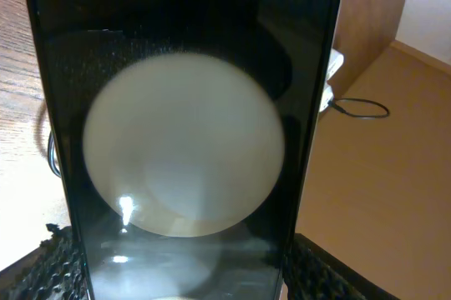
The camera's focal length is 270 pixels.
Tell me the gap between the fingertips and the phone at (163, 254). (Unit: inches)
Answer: ~0.3 in.
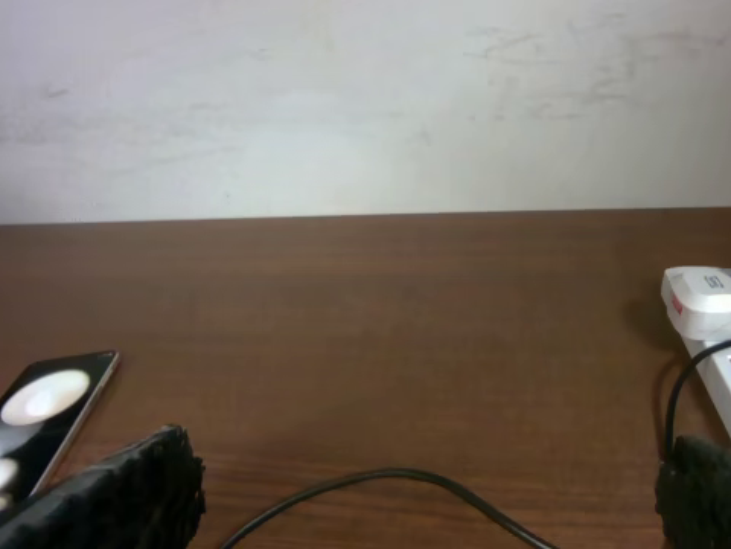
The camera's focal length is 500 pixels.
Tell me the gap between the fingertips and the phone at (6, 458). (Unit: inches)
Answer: ~14.3 in.
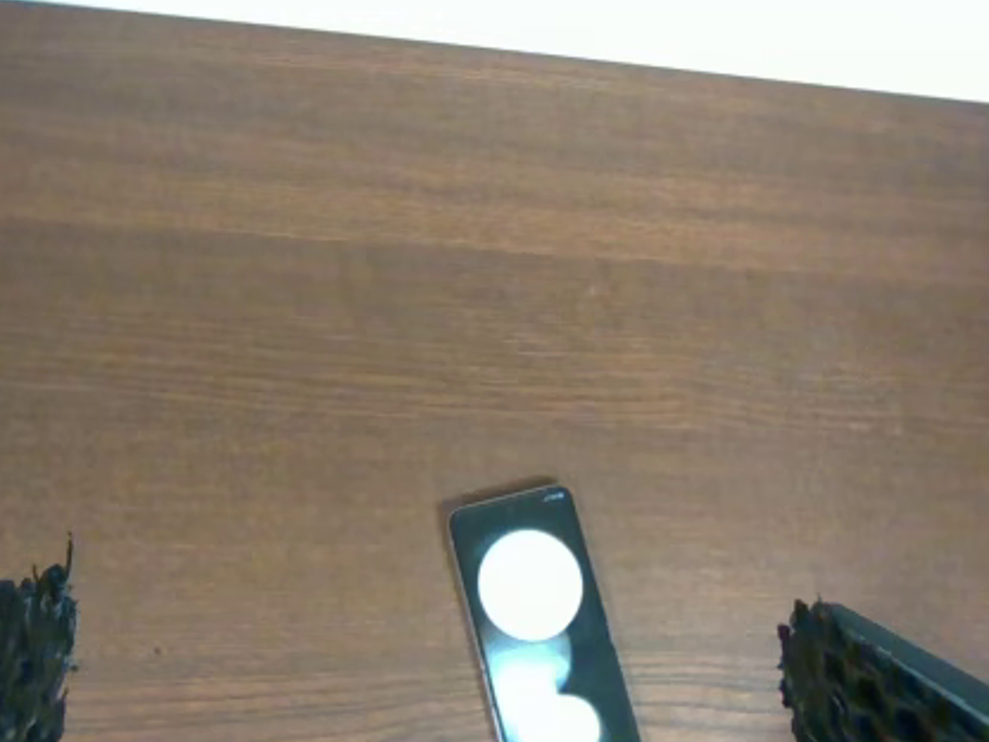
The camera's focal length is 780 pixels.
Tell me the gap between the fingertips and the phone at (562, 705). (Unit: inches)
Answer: ~13.3 in.
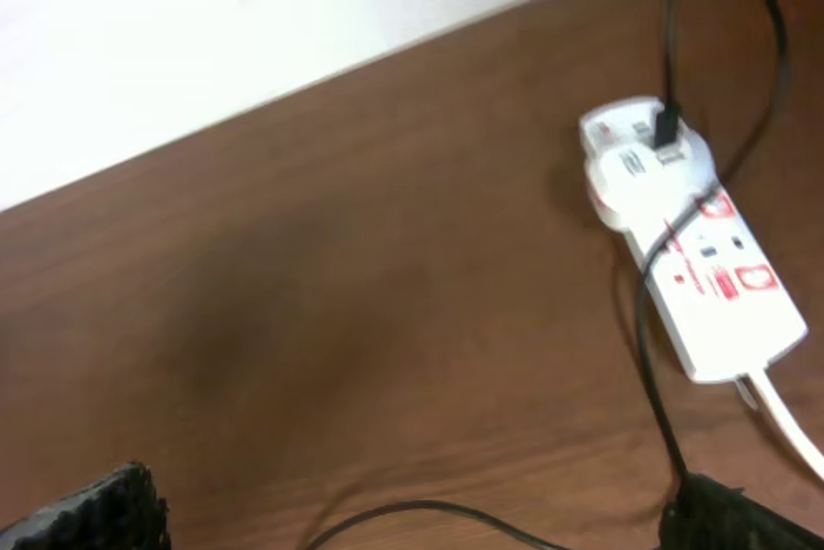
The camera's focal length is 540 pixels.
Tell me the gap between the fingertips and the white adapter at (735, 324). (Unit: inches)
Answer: ~10.8 in.
